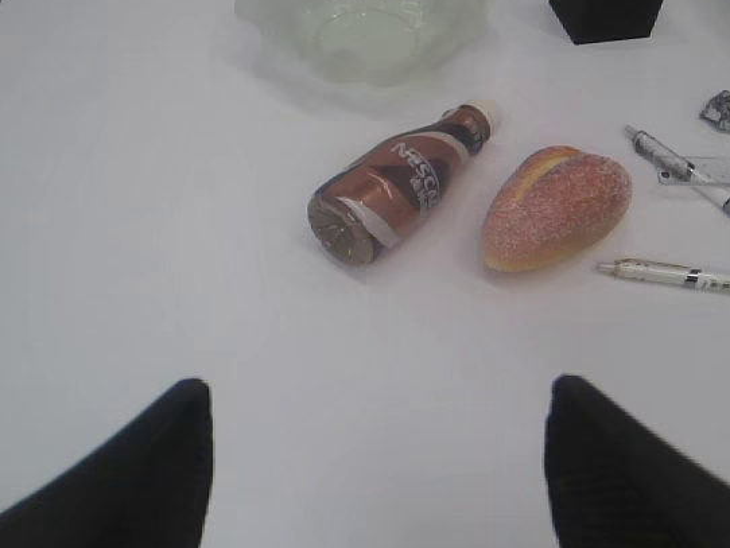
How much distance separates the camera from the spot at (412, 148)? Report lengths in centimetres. 43 centimetres.
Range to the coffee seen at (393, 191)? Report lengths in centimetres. 41 centimetres.
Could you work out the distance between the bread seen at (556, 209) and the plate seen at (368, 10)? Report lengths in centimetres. 32 centimetres.
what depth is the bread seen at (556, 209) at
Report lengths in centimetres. 39 centimetres.
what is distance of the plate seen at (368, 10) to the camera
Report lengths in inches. 24 inches.
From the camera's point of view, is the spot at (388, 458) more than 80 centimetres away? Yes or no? No.
